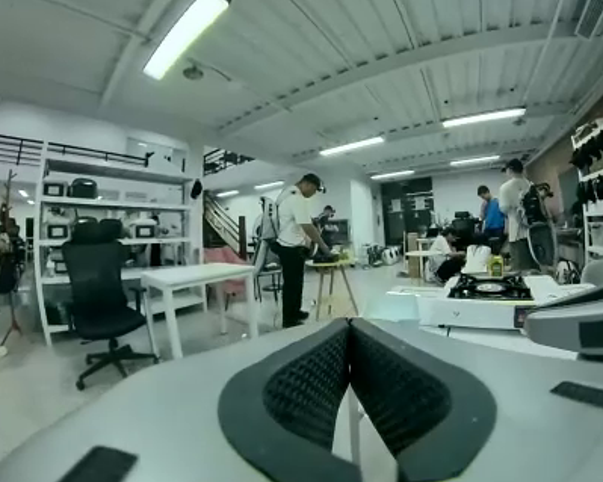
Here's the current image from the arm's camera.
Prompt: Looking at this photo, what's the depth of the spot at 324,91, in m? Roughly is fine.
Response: The depth is 2.46 m.

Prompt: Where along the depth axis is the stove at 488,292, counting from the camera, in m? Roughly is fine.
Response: 0.49 m.

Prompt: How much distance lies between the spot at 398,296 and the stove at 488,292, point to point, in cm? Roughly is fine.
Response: Roughly 27 cm.

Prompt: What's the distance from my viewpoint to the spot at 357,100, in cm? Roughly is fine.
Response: The depth is 293 cm.

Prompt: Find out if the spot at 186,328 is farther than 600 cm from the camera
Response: no

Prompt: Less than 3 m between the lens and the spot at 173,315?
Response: yes

